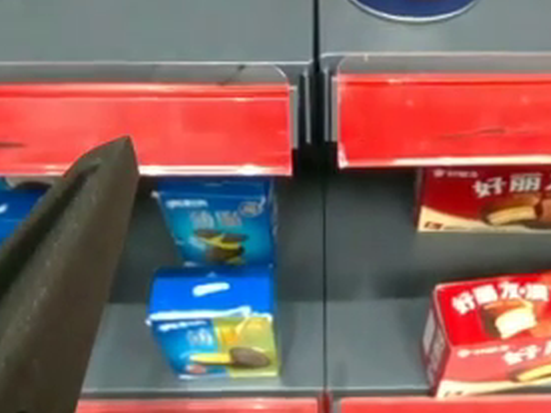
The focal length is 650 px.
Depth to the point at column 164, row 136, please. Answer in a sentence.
In this image, the depth of the point at column 164, row 136 is roughly 27.8 cm.
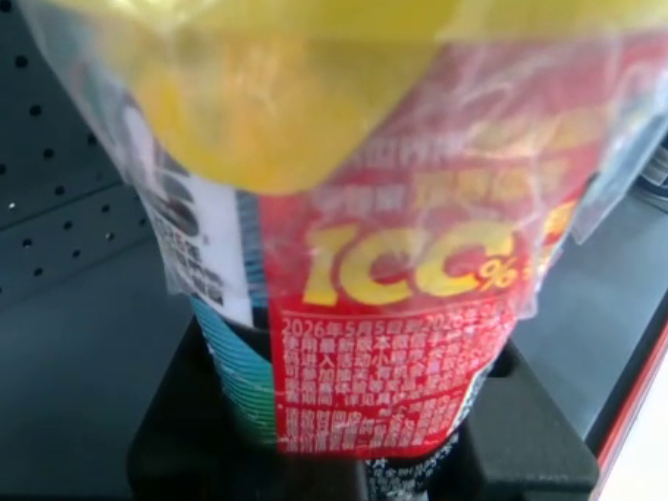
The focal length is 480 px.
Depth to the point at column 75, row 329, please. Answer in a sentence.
In this image, the depth of the point at column 75, row 329 is roughly 27.8 cm.
